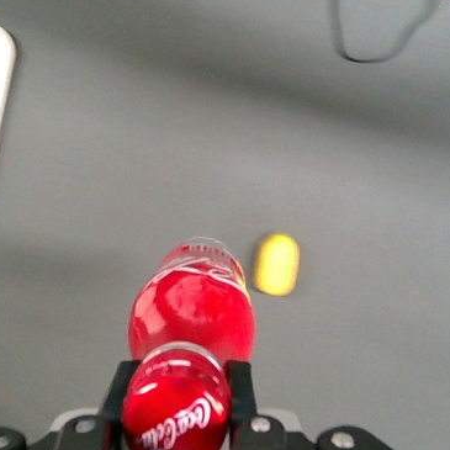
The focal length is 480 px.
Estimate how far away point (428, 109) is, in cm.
66.8
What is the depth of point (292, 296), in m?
0.696
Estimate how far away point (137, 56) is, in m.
0.640
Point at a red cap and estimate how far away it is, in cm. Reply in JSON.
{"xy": [175, 407], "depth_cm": 11.3}
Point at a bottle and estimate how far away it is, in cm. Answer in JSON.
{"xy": [192, 317], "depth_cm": 16.3}
